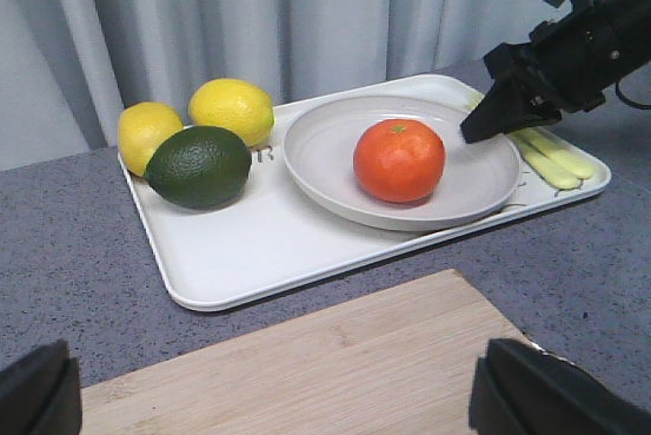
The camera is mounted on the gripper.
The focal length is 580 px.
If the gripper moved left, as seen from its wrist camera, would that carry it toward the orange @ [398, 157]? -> No
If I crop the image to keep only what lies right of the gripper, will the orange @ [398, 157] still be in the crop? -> Yes
